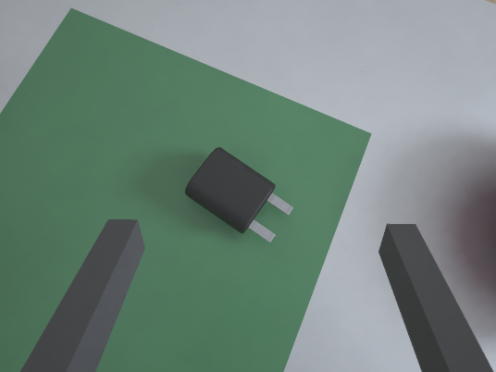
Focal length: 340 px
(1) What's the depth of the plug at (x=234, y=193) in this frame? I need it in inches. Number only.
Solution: 8.6
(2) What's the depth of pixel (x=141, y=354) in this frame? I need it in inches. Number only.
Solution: 8.8
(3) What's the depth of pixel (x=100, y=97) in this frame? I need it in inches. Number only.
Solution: 10.2
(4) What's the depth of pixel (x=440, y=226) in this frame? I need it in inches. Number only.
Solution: 9.5
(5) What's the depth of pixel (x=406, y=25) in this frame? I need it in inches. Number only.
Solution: 10.9
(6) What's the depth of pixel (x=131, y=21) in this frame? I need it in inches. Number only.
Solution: 10.8
